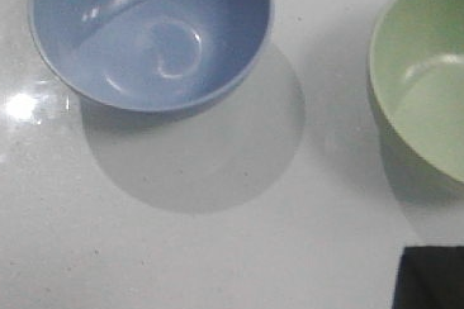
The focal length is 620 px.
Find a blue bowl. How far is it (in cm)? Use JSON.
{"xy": [150, 4], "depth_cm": 40.4}
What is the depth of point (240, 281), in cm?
33.8
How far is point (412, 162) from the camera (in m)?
0.327
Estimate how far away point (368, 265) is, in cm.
34.2
